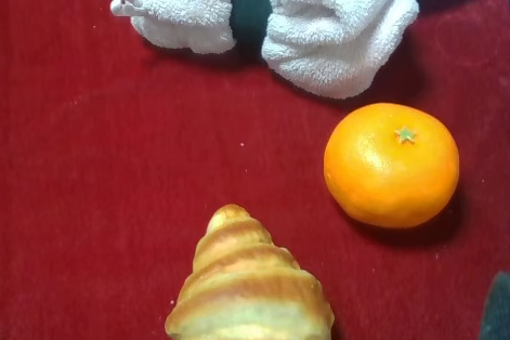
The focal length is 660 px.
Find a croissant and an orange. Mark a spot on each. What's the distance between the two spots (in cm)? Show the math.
Croissant: at (251, 319), depth ≈ 32.6 cm
Orange: at (391, 153), depth ≈ 36.8 cm
Difference across the image ≈ 11.6 cm
Depth difference = 36.8 - 32.6 = 4.2 cm
Straight-line distance = √(difference across the image² + depth difference²) = √(11.6² + 4.2²) = 12.3 cm
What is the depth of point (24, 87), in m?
0.463
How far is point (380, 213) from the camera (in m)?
0.373
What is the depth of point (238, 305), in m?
0.329
